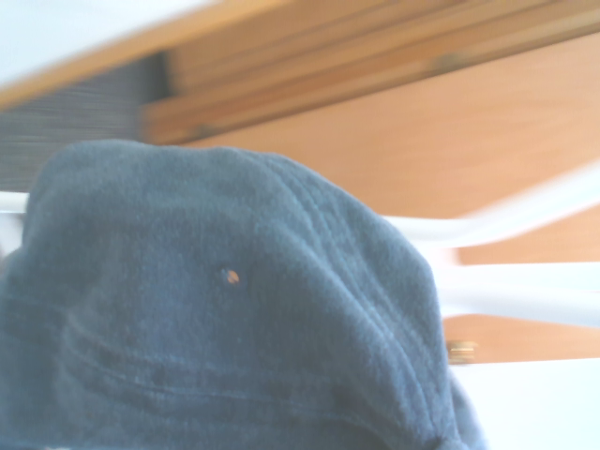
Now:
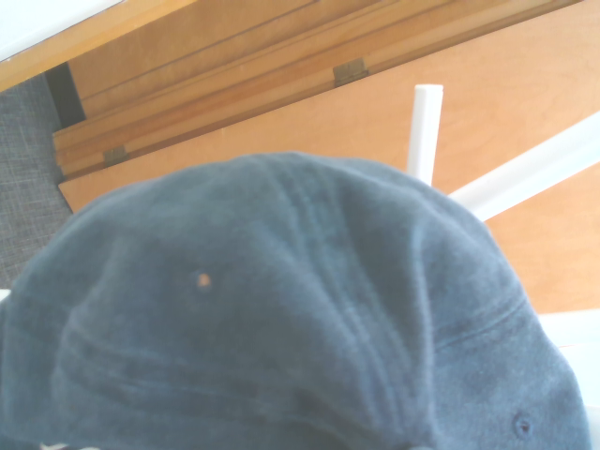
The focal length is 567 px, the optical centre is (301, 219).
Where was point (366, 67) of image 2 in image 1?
[457, 60]
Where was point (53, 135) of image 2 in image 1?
[140, 108]
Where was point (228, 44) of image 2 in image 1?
[319, 30]
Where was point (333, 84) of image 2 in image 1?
[423, 75]
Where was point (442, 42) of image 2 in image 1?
[539, 41]
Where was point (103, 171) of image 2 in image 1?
[187, 145]
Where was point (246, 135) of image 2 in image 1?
[329, 120]
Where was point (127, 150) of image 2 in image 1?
[210, 127]
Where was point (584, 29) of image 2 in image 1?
out of view
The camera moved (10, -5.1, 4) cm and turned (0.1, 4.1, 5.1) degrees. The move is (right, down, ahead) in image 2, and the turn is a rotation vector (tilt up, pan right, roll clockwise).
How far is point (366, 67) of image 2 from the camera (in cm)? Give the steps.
Match in image 1: (457, 60)
Lens distortion: small
Without the rotation = (457, 60) rotated by (-0.1, -4.1, -5.1) degrees = (400, 52)
Shift in x = 400 - 366 = 34 px
Pixels from centre = 400 - 301 = 99 px
Depth = (focal length * move right - pixels from centre * move ahead) / shift = (567 * 10 - 99 * 4) / 34 = (5670 - 396) / 34 = 5274 / 34 = 155.1 cm
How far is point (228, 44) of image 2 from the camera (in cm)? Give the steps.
Match in image 1: (319, 30)
Lens distortion: small
Without the rotation = (319, 30) rotated by (-0.1, -4.1, -5.1) degrees = (262, 32)
Shift in x = 262 - 228 = 34 px
Pixels from centre = 262 - 301 = -39 px
Depth = (focal length * move right - pixels from centre * move ahead) / shift = (567 * 10 - (-39) * 4) / 34 = (5670 - (-156)) / 34 = 5826 / 34 = 171.4 cm
